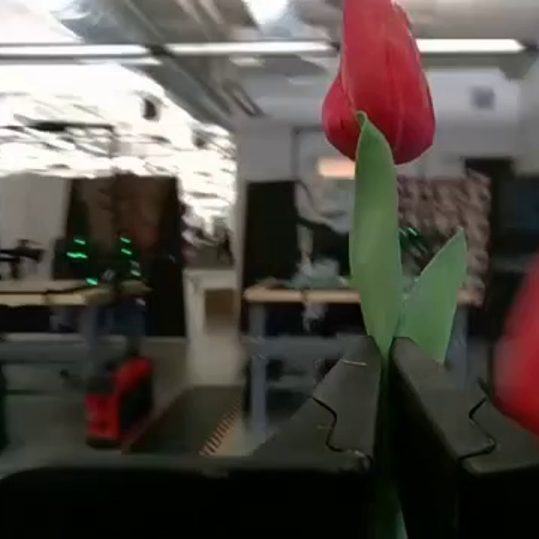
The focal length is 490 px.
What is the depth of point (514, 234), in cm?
281.0
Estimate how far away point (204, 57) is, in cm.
380.4
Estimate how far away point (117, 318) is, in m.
3.078
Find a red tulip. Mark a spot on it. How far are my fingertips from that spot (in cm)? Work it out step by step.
Where the fingertips would meet: pixel (386, 359), depth ≈ 11.0 cm
Red tulip: pixel (382, 89), depth ≈ 11.8 cm
Forward = object depth - fingertip depth = 11.8 - 11.0 = 0.8 cm
Right of the fingertips ≈ 0.0 cm
Down from the fingertips ≈ -6.4 cm
Distance = sqrt(forward^2 + right^2 + down^2) = sqrt(0.8^2 + 0.0^2 + (-6.4)^2) = 6.4 cm
